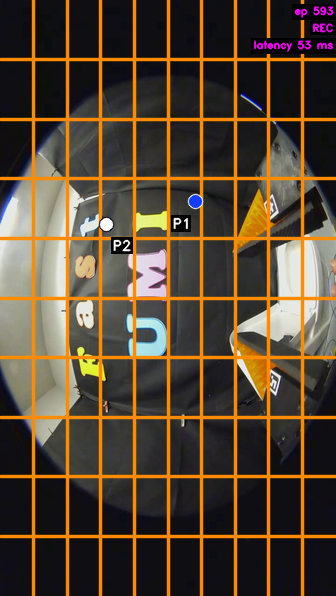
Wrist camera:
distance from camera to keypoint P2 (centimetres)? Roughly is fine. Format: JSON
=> {"result_cm": 104}
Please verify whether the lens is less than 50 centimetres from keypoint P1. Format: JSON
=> {"result": false}
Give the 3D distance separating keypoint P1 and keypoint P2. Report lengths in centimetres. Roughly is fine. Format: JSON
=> {"result_cm": 83}
